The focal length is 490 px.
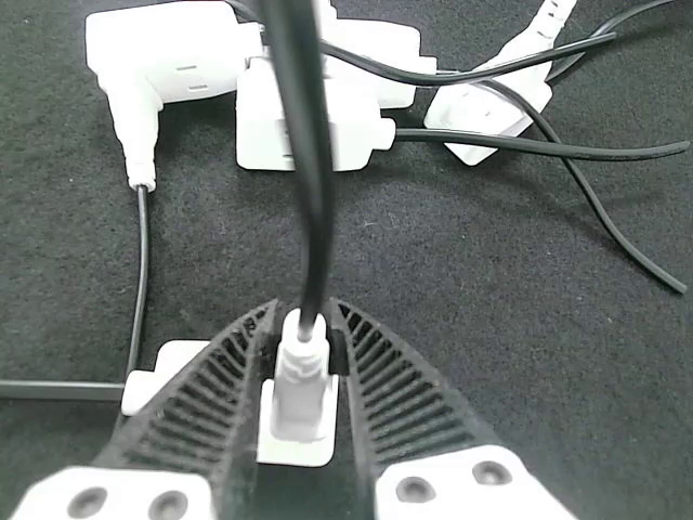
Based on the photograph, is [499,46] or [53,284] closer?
[53,284]

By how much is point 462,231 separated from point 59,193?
14.1 cm

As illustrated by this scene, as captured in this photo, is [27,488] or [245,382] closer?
[245,382]

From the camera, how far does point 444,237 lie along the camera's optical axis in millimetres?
182

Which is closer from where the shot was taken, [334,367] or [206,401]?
[206,401]

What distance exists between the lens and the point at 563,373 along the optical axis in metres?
0.168

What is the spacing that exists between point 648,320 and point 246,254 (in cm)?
14.9

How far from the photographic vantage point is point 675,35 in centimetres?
26.3

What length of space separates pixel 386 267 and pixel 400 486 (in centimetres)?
10.3

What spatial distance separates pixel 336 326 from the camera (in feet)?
0.391

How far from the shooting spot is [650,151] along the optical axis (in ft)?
0.636

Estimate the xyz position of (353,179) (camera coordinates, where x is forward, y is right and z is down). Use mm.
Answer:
(186, 5, -28)

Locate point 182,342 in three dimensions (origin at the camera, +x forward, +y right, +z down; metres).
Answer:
(0.144, -0.046, 0.026)

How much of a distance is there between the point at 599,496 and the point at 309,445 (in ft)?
0.310

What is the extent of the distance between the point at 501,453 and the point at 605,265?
0.446ft

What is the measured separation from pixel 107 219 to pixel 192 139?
1.66 inches

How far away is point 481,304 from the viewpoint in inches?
6.81

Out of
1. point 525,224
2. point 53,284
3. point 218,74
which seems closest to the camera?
point 53,284

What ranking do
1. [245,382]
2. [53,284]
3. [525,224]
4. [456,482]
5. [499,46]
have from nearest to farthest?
[456,482] → [245,382] → [53,284] → [525,224] → [499,46]

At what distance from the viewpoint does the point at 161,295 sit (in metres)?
0.155

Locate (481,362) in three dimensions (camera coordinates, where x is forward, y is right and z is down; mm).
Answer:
(164, 47, 36)

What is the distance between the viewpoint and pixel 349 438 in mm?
146

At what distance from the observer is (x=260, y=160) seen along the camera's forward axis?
0.572 ft
